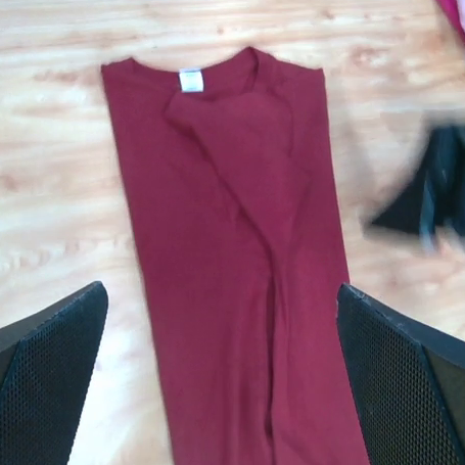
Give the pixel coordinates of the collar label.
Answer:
(189, 80)
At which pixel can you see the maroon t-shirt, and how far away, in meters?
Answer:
(238, 281), 0.439 metres
